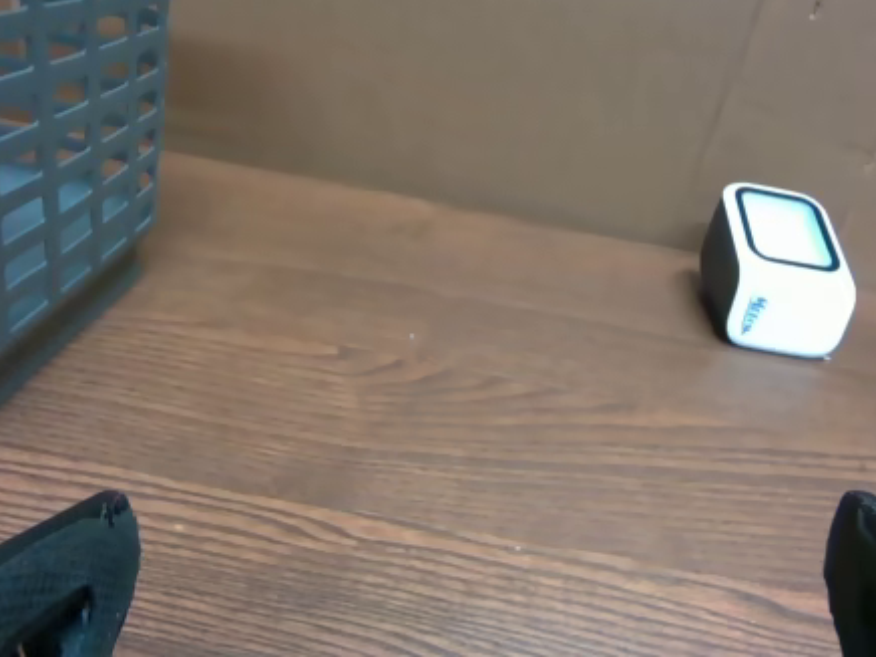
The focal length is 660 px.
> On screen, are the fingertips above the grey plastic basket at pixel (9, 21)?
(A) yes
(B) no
(B) no
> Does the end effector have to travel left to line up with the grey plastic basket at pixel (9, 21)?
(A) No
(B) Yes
(B) Yes
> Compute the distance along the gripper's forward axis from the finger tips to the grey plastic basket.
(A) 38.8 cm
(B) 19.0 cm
(B) 19.0 cm
